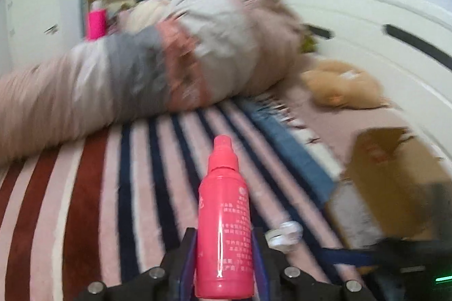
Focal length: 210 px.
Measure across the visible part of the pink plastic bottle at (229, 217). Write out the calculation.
True size ~ 3.2 cm
Endpoints: (198, 217), (249, 217)
Apparent size = 249 - 198 = 51 px
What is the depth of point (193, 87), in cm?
53.0
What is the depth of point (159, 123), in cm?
53.5
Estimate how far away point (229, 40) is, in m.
0.440
